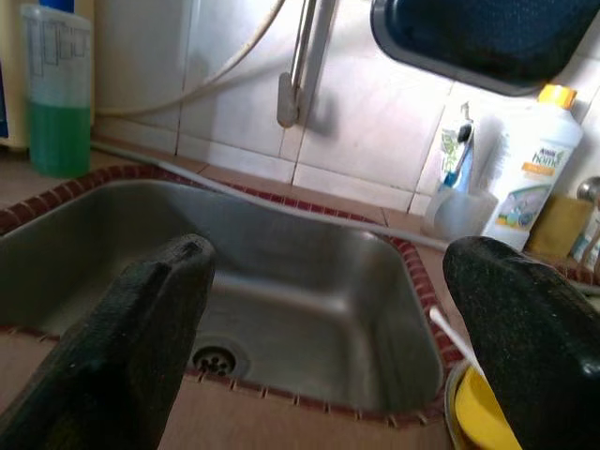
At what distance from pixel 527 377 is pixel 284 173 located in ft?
1.83

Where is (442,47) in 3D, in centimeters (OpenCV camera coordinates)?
(18.5, -22.9, 49.3)

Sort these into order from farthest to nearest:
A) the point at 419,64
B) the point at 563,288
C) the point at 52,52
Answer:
the point at 419,64
the point at 52,52
the point at 563,288

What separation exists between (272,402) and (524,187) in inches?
18.02

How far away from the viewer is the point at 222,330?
0.51 m

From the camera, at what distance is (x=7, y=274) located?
0.34 meters

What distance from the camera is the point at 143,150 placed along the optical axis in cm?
59.9

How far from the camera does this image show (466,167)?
0.48 meters

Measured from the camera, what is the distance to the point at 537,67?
0.49m

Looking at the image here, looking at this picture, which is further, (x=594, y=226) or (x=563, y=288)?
(x=594, y=226)

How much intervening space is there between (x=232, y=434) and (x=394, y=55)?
0.51 metres

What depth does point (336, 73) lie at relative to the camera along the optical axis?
55.1 centimetres

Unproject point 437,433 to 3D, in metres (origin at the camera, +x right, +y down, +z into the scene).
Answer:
(0.085, 0.132, 0.235)

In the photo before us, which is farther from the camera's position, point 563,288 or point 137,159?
point 137,159

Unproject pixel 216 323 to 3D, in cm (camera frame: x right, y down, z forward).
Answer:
(-11.8, 14.1, 51.9)

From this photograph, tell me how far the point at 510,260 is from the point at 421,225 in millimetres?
480

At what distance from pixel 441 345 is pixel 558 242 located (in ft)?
1.25

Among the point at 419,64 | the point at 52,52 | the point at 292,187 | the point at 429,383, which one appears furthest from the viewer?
the point at 292,187

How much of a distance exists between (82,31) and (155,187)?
0.675 ft

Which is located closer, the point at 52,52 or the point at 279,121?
the point at 52,52

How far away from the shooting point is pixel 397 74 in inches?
21.54

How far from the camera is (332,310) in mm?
565

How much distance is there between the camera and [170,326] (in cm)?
7.0
